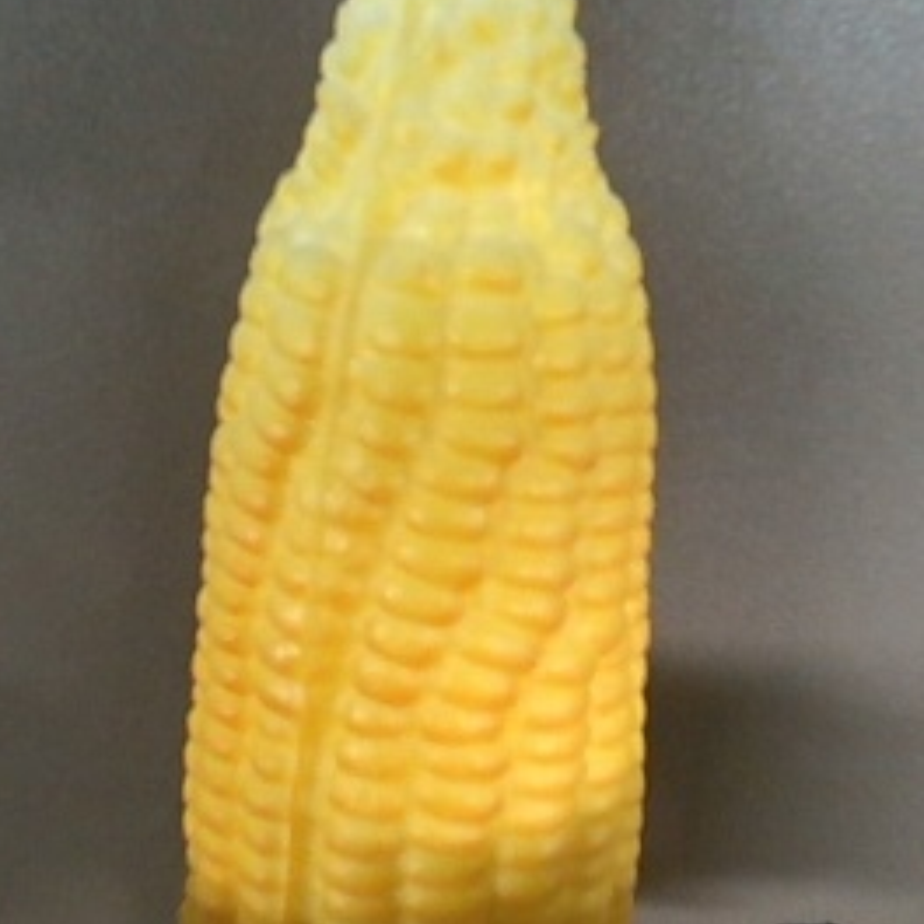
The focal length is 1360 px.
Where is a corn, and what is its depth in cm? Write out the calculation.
Position in the image: (421, 554)
Edges: (204, 555), (648, 570)
Size in the image = √((648 - 204)² + (570 - 555)²) = 444 px
Actual size ≈ 4.0 cm
Depth = focal length · actual size / size in the image = 1360 · 4.0 / 444 = 12.3 cm
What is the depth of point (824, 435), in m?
0.149
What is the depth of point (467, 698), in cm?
11.5
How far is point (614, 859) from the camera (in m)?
0.127
